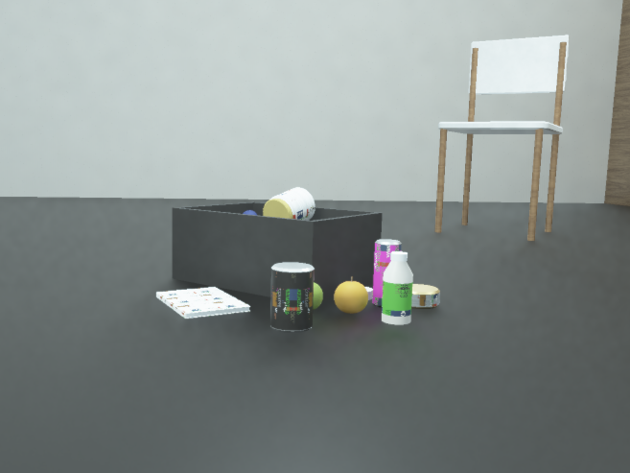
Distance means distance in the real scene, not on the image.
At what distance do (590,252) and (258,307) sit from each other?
4.534 ft

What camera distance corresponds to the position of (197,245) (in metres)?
1.38

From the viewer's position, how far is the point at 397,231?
251.7cm

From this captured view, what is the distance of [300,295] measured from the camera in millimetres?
1009

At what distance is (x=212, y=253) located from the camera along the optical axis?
1354 mm

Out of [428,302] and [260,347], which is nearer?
[260,347]

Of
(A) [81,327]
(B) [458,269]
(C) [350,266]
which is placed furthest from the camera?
(B) [458,269]

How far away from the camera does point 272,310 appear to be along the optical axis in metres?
1.03

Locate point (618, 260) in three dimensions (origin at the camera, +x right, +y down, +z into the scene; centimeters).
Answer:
(97.2, 7.7, 191.2)

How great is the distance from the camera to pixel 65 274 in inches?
56.80

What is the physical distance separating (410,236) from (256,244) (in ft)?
3.94

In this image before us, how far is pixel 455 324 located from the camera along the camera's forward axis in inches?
43.23

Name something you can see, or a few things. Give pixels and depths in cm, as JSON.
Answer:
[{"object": "bottle", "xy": [397, 291], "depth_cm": 107.9}, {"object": "can", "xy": [291, 296], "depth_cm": 100.6}, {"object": "book", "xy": [201, 302], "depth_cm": 116.8}, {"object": "jar", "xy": [291, 205], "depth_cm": 141.8}]

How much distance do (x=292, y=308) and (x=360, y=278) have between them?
39.9 cm

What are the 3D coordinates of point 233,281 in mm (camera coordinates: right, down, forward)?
(-180, 100, 1327)

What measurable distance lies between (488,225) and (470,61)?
0.77m

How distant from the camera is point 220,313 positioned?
3.683 feet
